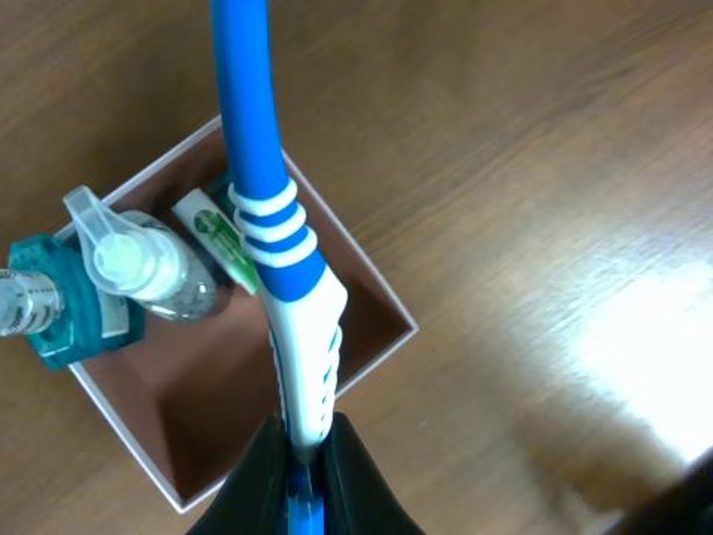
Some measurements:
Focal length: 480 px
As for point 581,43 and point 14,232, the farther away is point 581,43.
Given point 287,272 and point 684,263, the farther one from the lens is point 684,263.
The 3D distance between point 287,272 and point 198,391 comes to 34.9 cm.
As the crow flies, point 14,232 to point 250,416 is 24.7 cm.
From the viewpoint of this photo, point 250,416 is 38.4 cm away.
